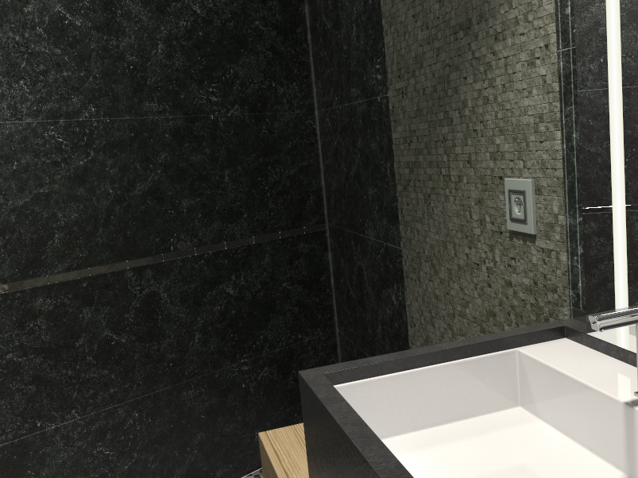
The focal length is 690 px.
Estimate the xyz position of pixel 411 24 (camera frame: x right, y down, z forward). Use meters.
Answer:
(0.29, -0.67, 2.15)

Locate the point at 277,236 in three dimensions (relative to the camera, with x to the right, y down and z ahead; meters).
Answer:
(-0.19, -0.01, 3.30)

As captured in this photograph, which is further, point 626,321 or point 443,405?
point 443,405

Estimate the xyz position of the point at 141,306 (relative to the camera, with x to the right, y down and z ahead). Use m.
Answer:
(-0.70, 0.27, 2.88)

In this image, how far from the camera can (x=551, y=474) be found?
112cm

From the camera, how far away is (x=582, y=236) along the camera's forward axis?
4.61ft

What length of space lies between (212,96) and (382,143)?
88 centimetres

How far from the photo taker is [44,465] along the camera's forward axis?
266cm

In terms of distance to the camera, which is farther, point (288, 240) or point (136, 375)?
point (288, 240)

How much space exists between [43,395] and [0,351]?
23 centimetres

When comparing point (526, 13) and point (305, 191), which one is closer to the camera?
point (526, 13)

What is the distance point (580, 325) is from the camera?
141cm

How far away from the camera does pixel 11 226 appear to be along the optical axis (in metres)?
2.56

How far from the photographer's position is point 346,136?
9.78 feet

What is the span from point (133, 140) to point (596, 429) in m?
2.17

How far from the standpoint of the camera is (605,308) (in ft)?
4.22

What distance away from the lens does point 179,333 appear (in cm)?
299

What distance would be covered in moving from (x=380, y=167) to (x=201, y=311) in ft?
3.38

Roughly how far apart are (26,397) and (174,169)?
3.31ft

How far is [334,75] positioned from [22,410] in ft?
5.82

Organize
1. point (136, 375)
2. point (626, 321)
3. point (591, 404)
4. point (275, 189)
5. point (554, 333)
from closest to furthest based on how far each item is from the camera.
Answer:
point (626, 321) < point (591, 404) < point (554, 333) < point (136, 375) < point (275, 189)

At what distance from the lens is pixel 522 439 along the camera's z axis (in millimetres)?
1266

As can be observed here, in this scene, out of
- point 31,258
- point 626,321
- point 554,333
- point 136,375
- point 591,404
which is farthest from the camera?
point 136,375
